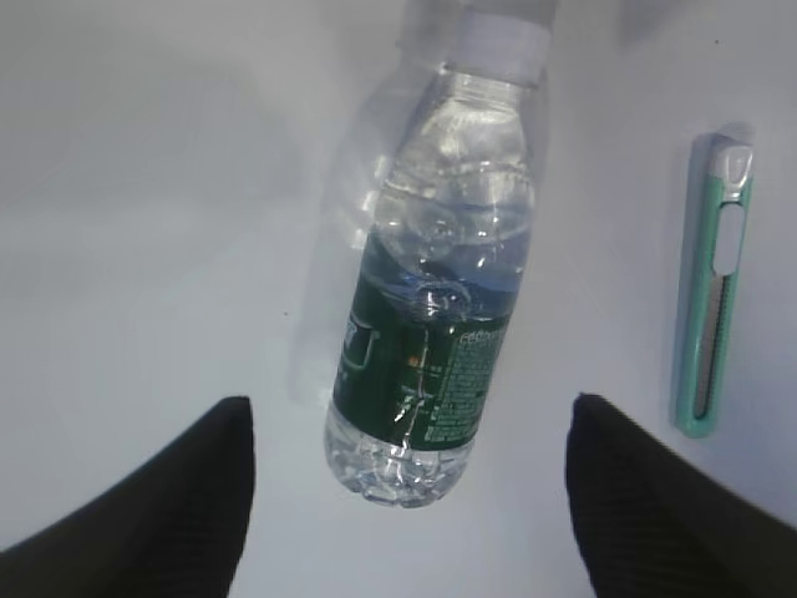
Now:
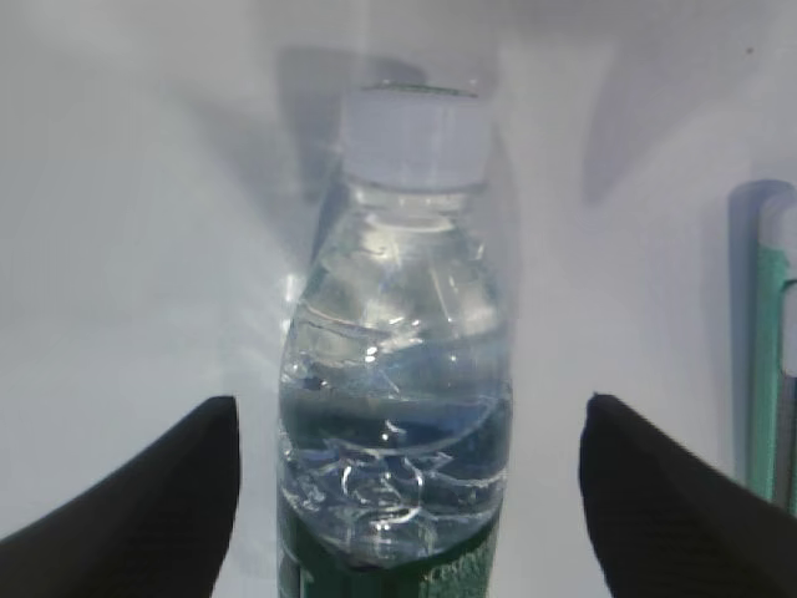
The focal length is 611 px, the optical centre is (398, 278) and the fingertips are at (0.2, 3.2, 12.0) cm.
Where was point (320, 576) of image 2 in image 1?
[385, 332]
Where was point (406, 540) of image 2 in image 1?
[450, 307]
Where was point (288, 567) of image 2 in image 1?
[358, 339]
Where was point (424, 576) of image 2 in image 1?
[456, 337]
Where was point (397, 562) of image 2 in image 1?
[441, 322]
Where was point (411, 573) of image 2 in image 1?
[449, 332]
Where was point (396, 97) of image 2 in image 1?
[496, 15]
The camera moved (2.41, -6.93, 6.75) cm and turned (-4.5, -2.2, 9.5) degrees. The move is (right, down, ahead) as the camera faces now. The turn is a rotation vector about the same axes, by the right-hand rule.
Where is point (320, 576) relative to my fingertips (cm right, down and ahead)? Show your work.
Same point in image 1: (385, 332)
Lens distortion: small
Corrected for the turn = (385, 332) rotated by (4.5, 2.2, -9.5) degrees = (413, 284)
Shift in y = 284 − 576 = -292 px
Pixels from centre = 284 − 278 = 6 px
Depth = (focal length × move down − pixels from centre × move ahead) / shift = (611 × (-6.93) − 6 × 6.75) / (-292) = (-4234.23 − 40.5) / (-292) = -4274.73 / (-292) = 14.6 cm
Right of the camera = (x − centre x) × depth / focal length = (320 − 398) × 14.6 / 611 = -1.9 cm
Down from the camera = (y − centre y) × depth / focal length = (576 − 278) × 14.6 / 611 = 7.1 cm
Offset = (right, down, depth) − fingertips = (-1.9, 7.1, 14.6) − (0.2, 3.2, 12.0) = (-2.1, 3.9, 2.6) cm
Between the fingers? no
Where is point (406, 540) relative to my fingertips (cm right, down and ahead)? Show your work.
Same point in image 1: (450, 307)
Lens distortion: small
Corrected for the turn = (450, 307) rotated by (4.5, 2.2, -9.5) degrees = (474, 248)
Shift in y = 248 − 540 = -292 px
Pixels from centre = 248 − 278 = -30 px
Depth = (focal length × move down − pixels from centre × move ahead) / shift = (611 × (-6.93) − (-30) × 6.75) / (-292) = (-4234.23 − (-202.5)) / (-292) = -4031.73 / (-292) = 13.8 cm
Right of the camera = (x − centre x) × depth / focal length = (406 − 398) × 13.8 / 611 = 0.2 cm
Down from the camera = (y − centre y) × depth / focal length = (540 − 278) × 13.8 / 611 = 5.9 cm
Offset = (right, down, depth) − fingertips = (0.2, 5.9, 13.8) − (0.2, 3.2, 12.0) = (0.0, 2.7, 1.8) cm
Between the fingers? no
